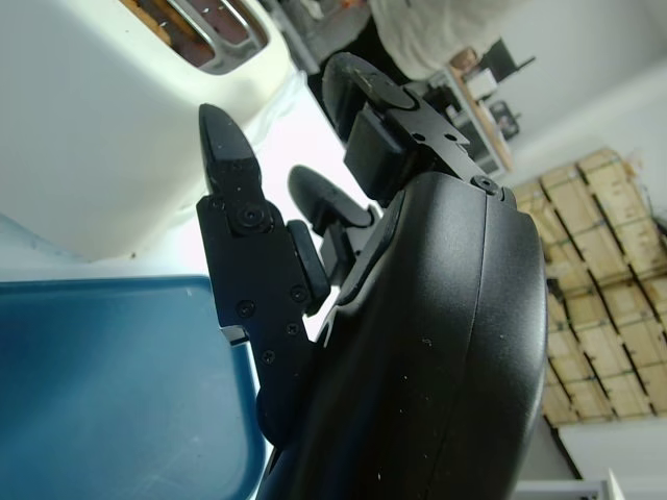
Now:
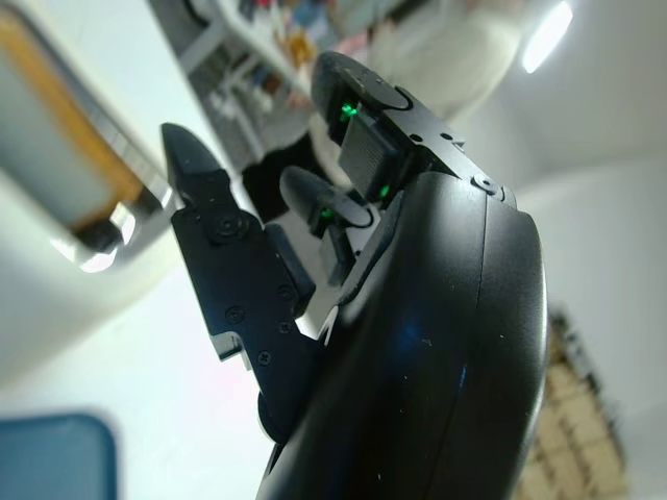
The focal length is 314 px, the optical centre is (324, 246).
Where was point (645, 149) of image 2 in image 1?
out of view
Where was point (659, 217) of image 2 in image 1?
out of view
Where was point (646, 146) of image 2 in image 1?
out of view
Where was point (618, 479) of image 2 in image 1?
out of view
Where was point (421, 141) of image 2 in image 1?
on the gripper
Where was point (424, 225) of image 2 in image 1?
on the gripper
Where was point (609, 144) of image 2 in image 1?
out of view
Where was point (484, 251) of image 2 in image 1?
on the gripper
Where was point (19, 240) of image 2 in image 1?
[105, 22]
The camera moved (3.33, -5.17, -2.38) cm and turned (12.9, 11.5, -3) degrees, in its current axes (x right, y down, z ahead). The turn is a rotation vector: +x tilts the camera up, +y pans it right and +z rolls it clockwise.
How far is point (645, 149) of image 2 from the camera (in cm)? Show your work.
Same point in image 1: out of view, so can't triangulate
Depth by eye ≈ 219.8 cm
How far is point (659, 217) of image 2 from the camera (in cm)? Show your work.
Same point in image 1: out of view, so can't triangulate
Depth by eye ≈ 222.1 cm
